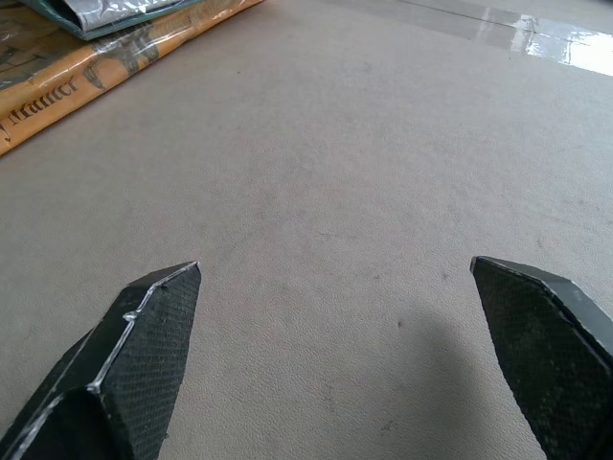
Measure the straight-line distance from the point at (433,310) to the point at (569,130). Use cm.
It comes to 11.8cm.
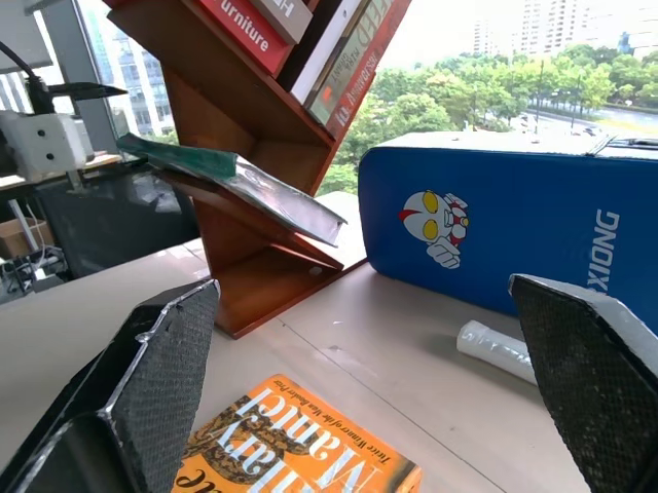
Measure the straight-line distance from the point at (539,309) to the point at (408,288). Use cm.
It comes to 43.6cm.
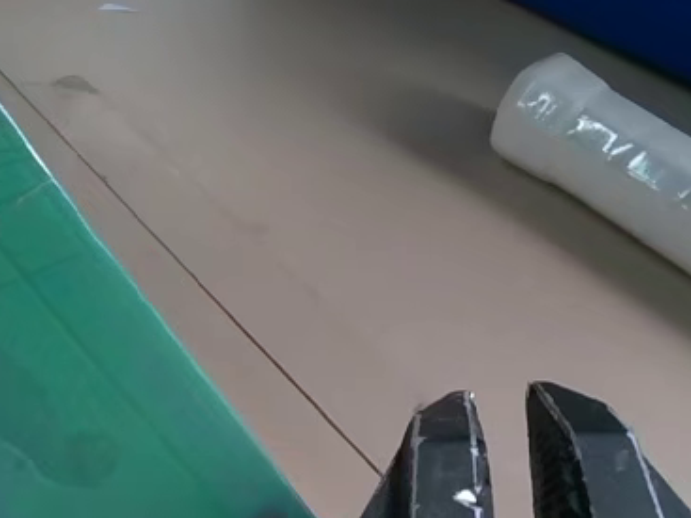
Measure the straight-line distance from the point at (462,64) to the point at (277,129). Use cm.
It comes to 7.3cm.
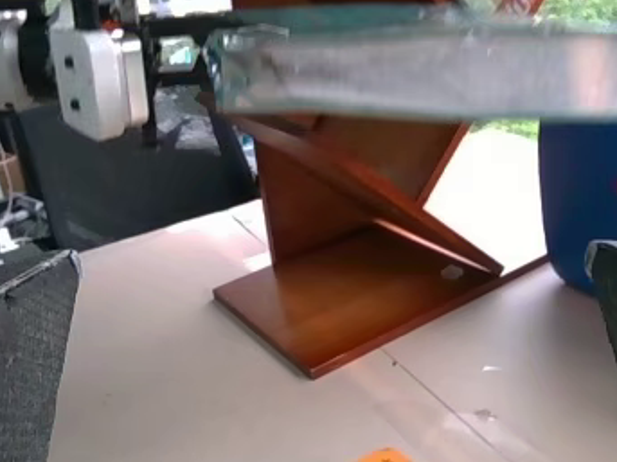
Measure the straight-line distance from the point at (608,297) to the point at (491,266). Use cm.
It comes to 47.5cm.
